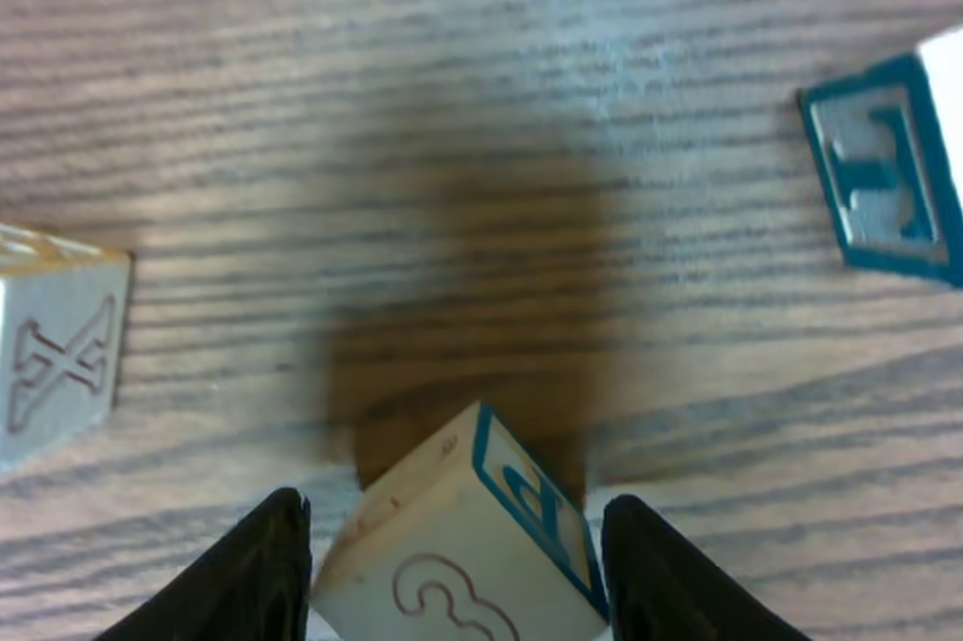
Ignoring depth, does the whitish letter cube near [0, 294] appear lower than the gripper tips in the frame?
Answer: no
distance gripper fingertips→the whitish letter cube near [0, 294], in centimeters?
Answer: 7 cm
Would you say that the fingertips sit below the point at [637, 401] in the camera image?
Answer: yes
